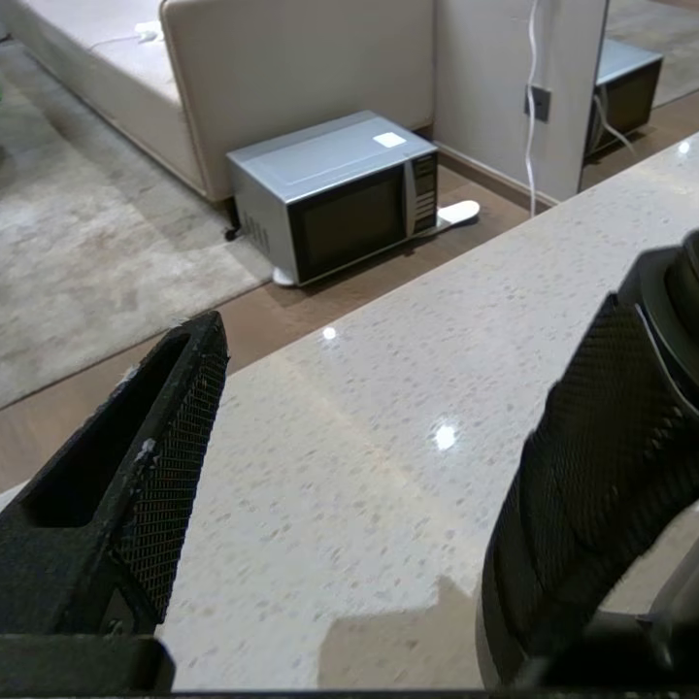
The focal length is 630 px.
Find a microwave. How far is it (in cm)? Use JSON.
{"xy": [334, 183], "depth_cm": 151.2}
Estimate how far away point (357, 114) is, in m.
1.780
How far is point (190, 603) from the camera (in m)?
0.233
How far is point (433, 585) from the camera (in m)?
0.237
